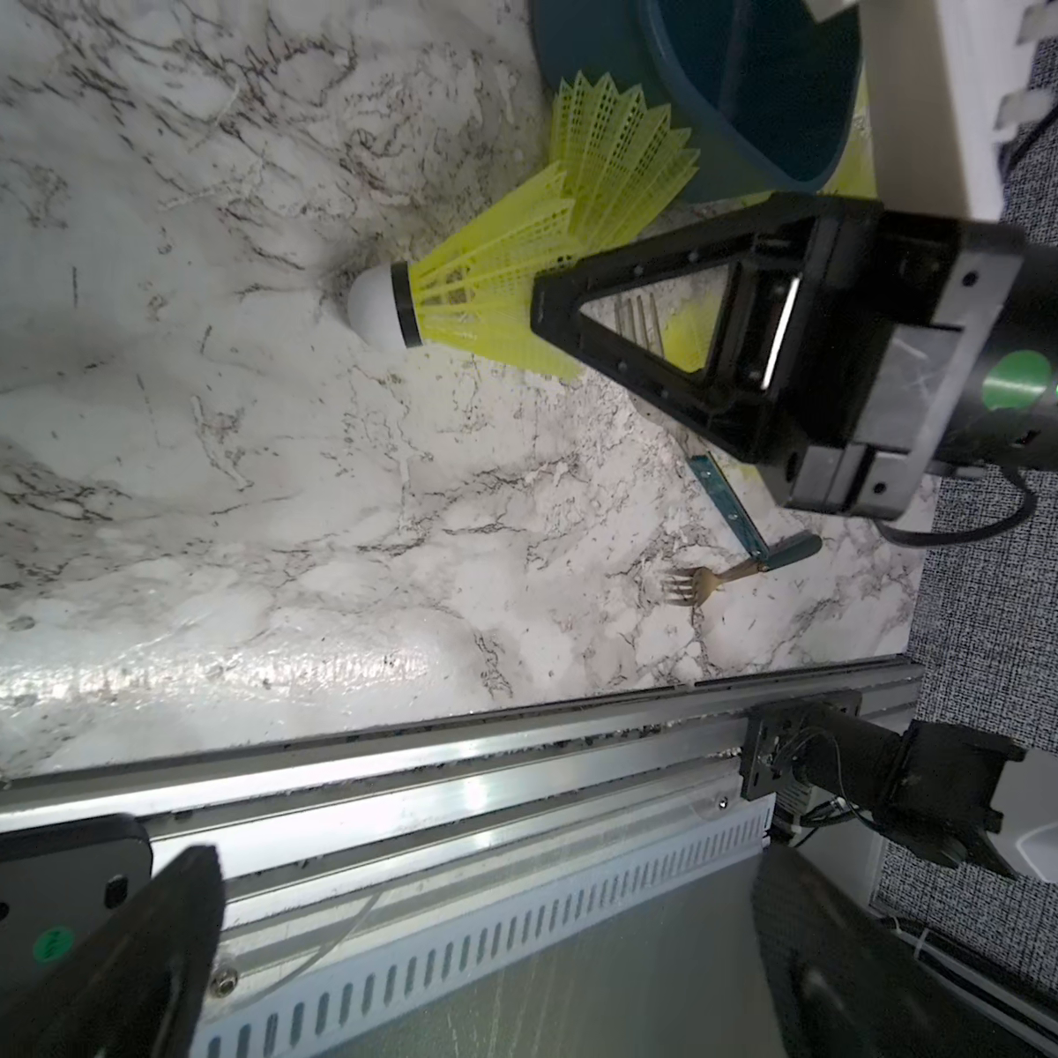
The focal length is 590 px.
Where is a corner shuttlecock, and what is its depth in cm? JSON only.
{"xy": [457, 299], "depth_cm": 20.0}
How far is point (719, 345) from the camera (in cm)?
17.3
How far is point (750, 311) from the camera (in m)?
0.166
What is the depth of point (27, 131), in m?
0.154
